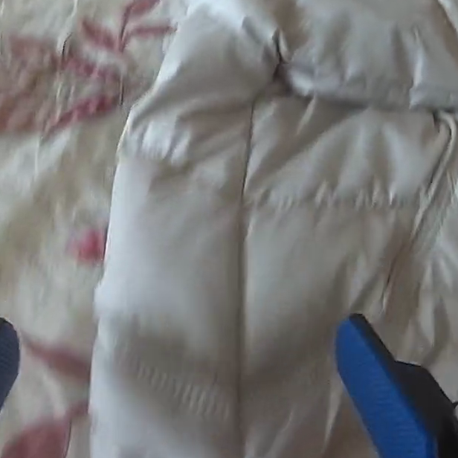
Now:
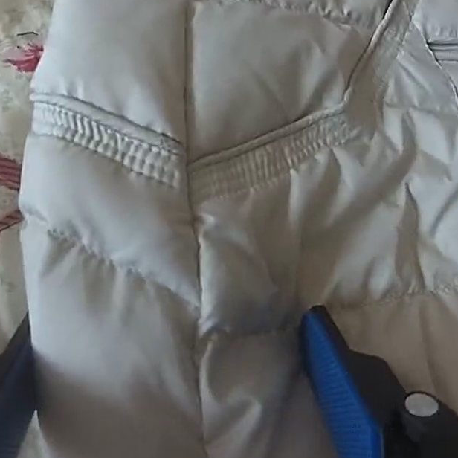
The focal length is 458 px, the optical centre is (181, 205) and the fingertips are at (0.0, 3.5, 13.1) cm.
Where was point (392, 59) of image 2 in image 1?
[432, 242]
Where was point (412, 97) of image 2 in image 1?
[446, 282]
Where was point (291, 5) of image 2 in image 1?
[338, 202]
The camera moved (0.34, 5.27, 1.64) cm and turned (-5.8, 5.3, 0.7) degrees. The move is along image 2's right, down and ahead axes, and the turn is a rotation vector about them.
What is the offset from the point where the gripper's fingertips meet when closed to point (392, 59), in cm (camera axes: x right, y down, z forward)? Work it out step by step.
Same point in image 1: (432, 242)
Lens distortion: too large to triangulate
Depth by eye ≈ 15.4 cm
Right of the camera ≈ 8.0 cm
Down from the camera ≈ -5.6 cm
From the fingertips = (right, down, depth) − fingertips = (8.0, -5.6, 15.4) − (0.0, 3.5, 13.1) = (8.0, -9.1, 2.3) cm
Between the fingers? no
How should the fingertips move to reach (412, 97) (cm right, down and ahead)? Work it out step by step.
Same point in image 1: (446, 282)
Lens distortion: too large to triangulate
Depth by eye ≈ 15.0 cm
Right of the camera ≈ 8.5 cm
Down from the camera ≈ -4.0 cm
From the fingertips = (right, down, depth) − fingertips = (8.5, -4.0, 15.0) − (0.0, 3.5, 13.1) = (8.5, -7.5, 1.9) cm
Between the fingers? no
